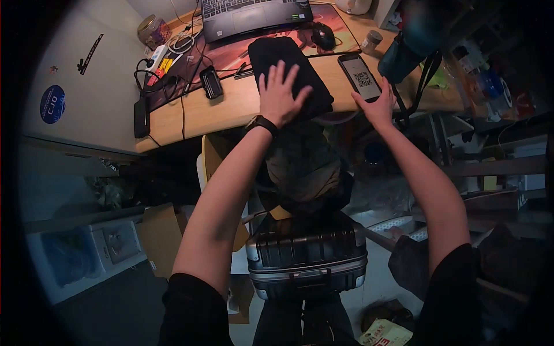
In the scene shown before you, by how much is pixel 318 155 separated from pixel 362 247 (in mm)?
351

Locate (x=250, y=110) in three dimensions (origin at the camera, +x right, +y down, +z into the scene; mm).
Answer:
(-108, -170, 466)

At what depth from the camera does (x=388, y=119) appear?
36.4 cm

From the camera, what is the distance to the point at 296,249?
52.2cm

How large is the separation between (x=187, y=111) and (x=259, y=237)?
0.47 metres

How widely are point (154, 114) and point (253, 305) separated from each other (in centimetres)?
126.4

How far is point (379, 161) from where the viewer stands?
105.0 centimetres

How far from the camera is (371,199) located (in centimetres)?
111.5

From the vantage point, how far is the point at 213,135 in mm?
653

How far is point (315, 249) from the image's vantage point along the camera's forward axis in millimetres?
518

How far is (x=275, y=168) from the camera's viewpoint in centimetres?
57.6

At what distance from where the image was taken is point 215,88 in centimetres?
43.8

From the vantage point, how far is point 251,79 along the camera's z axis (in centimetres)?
45.5

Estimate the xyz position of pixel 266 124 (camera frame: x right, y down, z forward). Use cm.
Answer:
(-4.6, -9.5, 34.5)

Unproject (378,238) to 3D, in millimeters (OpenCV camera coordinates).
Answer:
(375, 283, 649)
